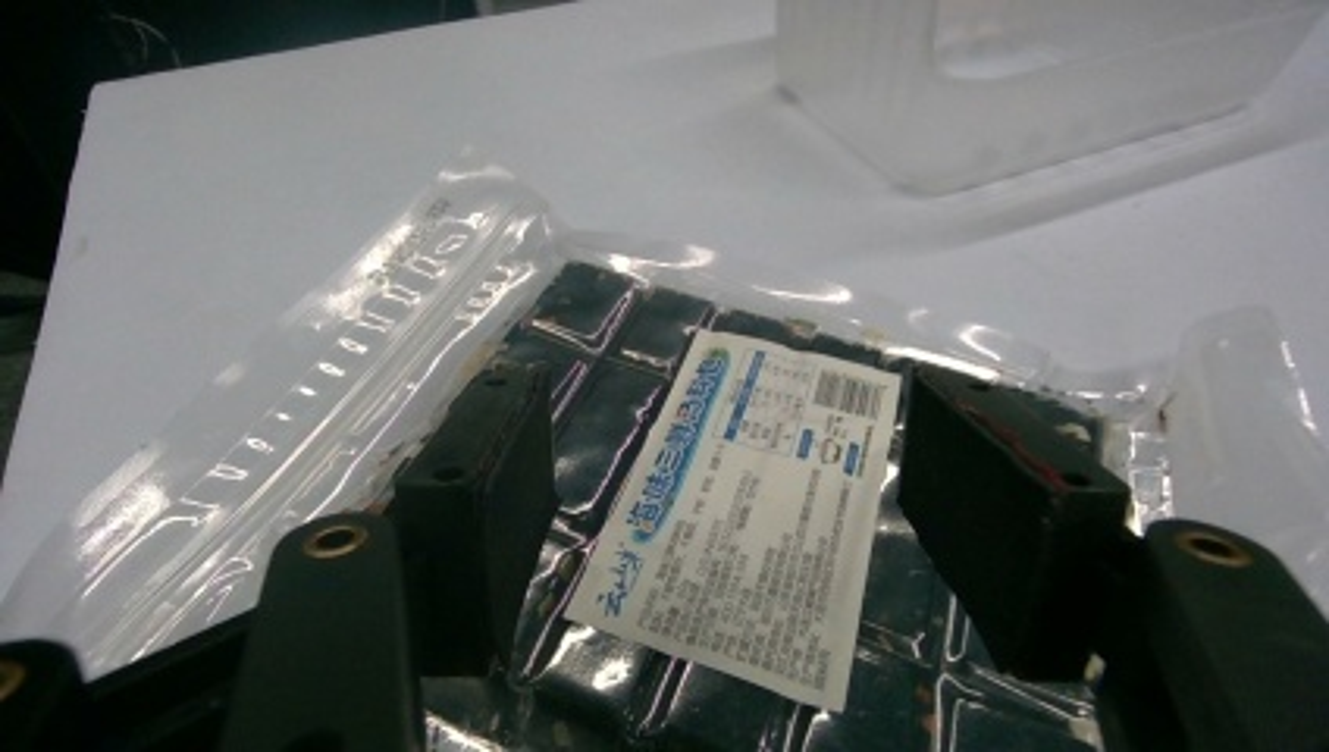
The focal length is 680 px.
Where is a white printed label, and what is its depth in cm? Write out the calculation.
Position in the image: (753, 484)
Edge pixels: (635, 462), (871, 546)
Apparent size = √((871 - 635)² + (546 - 462)²) = 251 px
Physical size ≈ 6.1 cm
Distance = focal length × physical size / apparent size = 680 × 6.1 / 251 = 16.5 cm
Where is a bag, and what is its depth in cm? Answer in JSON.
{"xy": [612, 336], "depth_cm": 21.0}
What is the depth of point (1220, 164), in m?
0.306
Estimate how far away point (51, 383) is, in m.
0.219
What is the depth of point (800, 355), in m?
0.202
